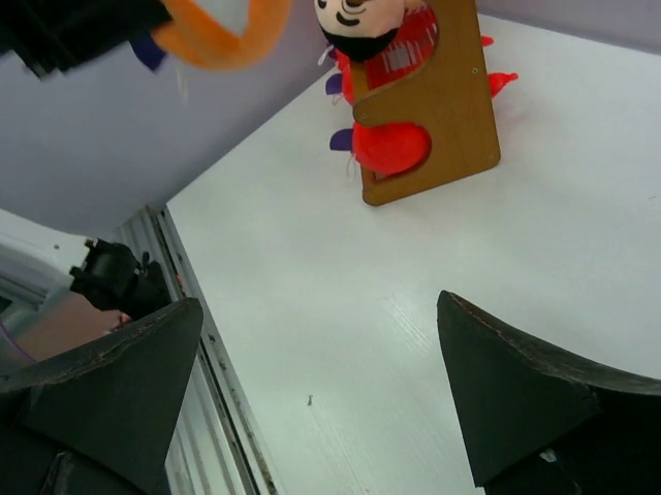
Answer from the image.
Question: Give me the range from the camera to the surface at (37, 138). Roughly is fine.
Answer: Roughly 72 centimetres from the viewpoint.

Question: Please determine how far apart the surface at (137, 32) and the surface at (437, 184) are. Roughly is fine.
Answer: I get 40 centimetres.

Question: From where the camera is, is the surface at (137, 32) the more distant one compared to the surface at (512, 284)?
Answer: no

Question: Farther one, the surface at (437, 184) or the surface at (235, 217)?
Answer: Looks like the surface at (235, 217).

Question: Depth of the surface at (100, 329) from the viewer? Roughly is fine.
Answer: I'd estimate 71 centimetres.

Question: Depth reading at the surface at (154, 113)? Roughly is fine.
Answer: It's roughly 79 centimetres from the lens.

